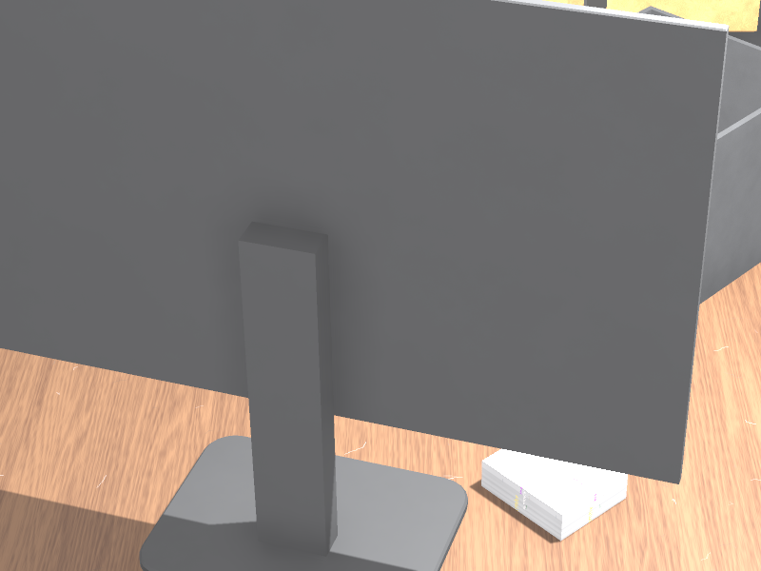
- The box located at x=553, y=489 closer than 2 m to the lens?
A: Yes
B: No
- A
- Am I right that point x=663, y=538 is closer to the camera than point x=460, y=192, or not?
A: Yes
B: No
- B
- Given point x=346, y=462 and point x=179, y=49, return the one farther from the camera.
A: point x=346, y=462
B: point x=179, y=49
- A
